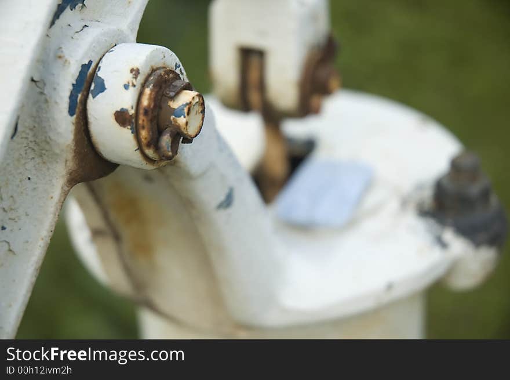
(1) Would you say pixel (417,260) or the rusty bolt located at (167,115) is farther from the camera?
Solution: Pixel (417,260) lies farther out.
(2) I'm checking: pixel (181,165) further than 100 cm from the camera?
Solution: Nope.
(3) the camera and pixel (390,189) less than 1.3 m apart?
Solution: Yep.
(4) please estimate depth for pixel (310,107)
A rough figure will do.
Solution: Maybe 58 cm.
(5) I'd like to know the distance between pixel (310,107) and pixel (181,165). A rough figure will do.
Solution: Best guess: 15 cm.
